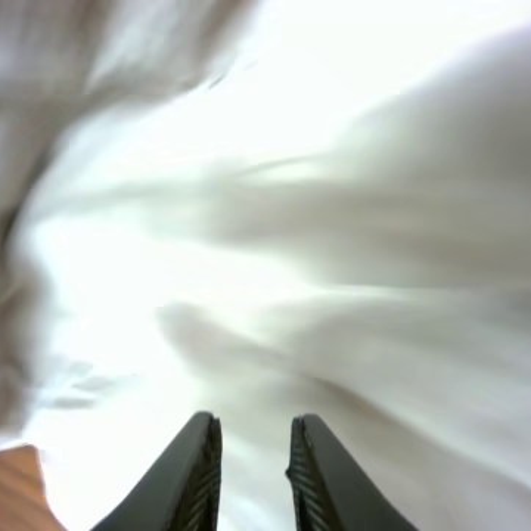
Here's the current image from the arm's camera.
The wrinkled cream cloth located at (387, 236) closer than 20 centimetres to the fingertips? yes
